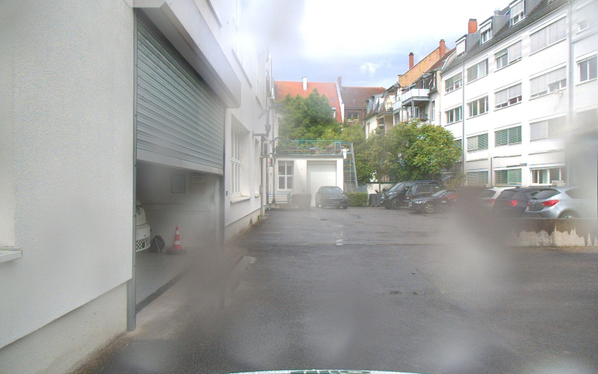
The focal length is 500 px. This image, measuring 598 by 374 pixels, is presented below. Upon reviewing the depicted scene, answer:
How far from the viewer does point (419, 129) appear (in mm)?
47372

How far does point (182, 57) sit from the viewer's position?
23.9 feet

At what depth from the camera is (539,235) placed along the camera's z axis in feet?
39.2

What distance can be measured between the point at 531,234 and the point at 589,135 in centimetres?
2204

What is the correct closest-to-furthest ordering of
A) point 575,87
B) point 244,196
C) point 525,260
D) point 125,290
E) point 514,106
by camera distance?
1. point 125,290
2. point 525,260
3. point 244,196
4. point 575,87
5. point 514,106

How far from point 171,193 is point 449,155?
3654 centimetres

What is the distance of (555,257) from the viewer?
10.2 m

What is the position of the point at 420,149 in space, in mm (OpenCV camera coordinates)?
(10779, -3014, 46369)

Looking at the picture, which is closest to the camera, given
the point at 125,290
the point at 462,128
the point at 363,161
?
the point at 125,290

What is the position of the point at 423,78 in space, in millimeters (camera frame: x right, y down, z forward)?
(13709, -11541, 57459)

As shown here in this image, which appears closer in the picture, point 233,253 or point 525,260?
point 525,260

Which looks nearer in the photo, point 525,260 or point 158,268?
point 158,268

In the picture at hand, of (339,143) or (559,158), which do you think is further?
(339,143)

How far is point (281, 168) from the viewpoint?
46.6m

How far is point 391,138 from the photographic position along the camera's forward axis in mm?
49157

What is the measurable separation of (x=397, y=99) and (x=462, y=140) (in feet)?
65.0

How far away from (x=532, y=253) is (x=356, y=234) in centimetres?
568

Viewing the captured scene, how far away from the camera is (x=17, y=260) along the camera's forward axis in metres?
2.95

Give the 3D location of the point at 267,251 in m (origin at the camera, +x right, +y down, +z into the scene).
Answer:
(-0.84, 1.47, 11.57)

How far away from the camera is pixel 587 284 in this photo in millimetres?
7571

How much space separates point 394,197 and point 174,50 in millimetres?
29557

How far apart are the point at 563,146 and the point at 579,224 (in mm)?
23611

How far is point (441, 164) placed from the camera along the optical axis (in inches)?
1749
